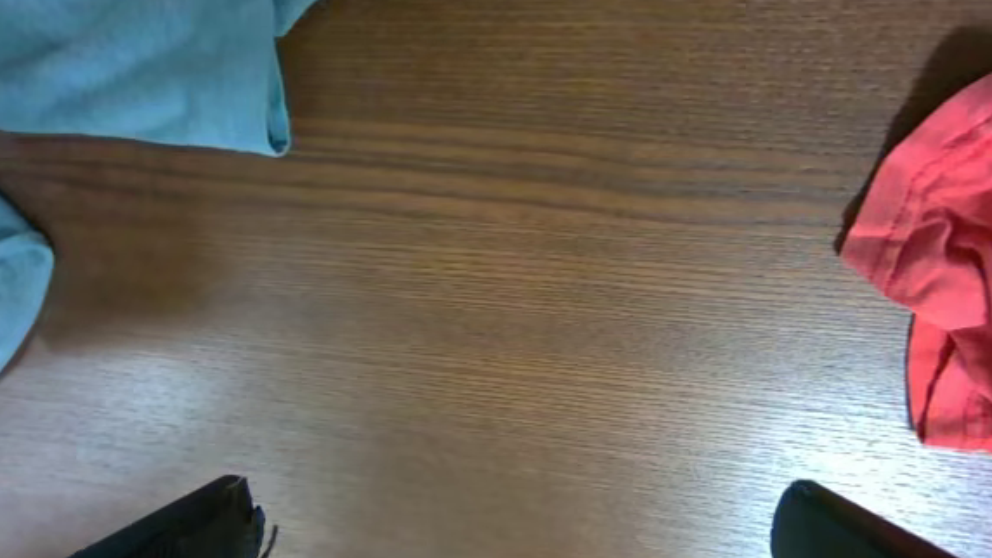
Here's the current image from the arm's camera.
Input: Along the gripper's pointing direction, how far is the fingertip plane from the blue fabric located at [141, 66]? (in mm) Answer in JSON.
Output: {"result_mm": 166}
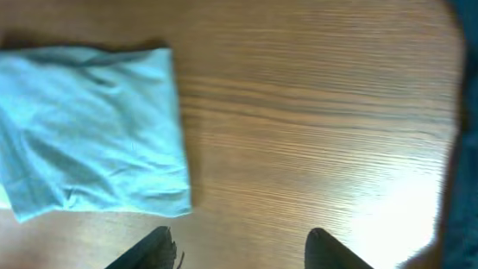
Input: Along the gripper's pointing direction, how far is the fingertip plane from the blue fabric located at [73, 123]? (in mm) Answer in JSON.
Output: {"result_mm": 175}
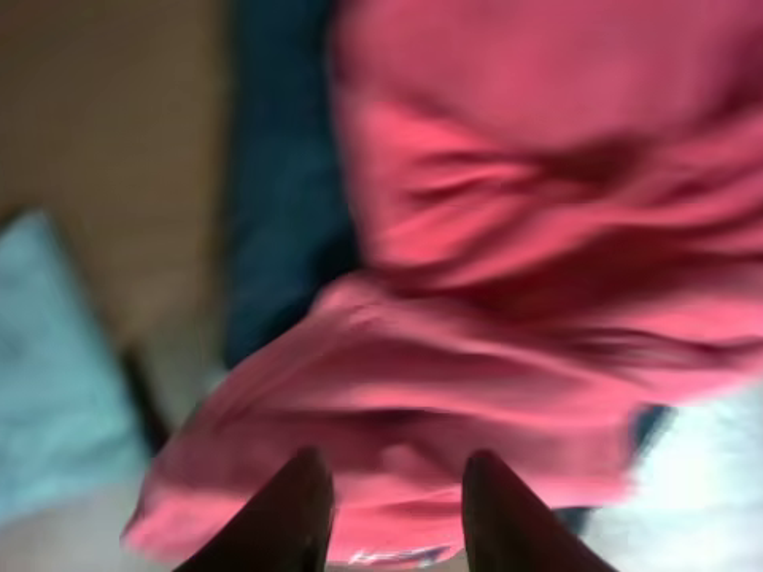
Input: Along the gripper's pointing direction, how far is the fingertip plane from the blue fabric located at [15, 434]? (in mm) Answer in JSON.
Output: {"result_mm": 176}
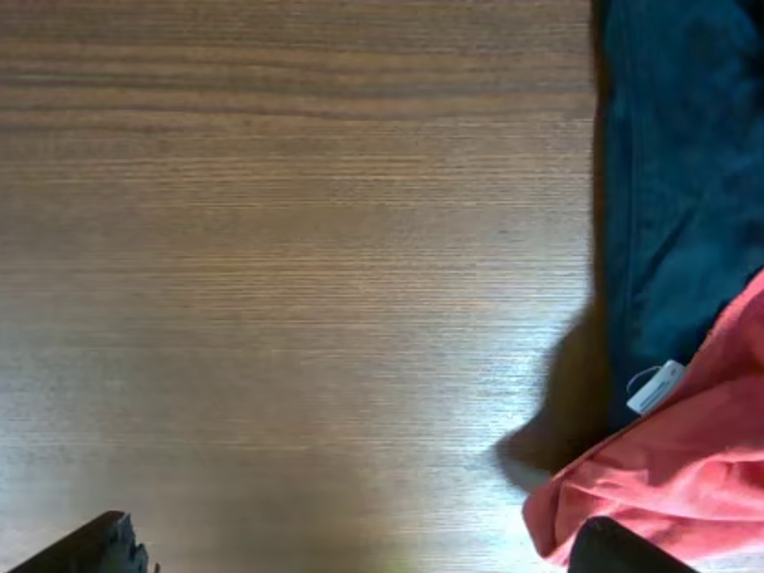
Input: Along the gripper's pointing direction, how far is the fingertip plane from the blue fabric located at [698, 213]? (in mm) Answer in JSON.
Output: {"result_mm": 193}
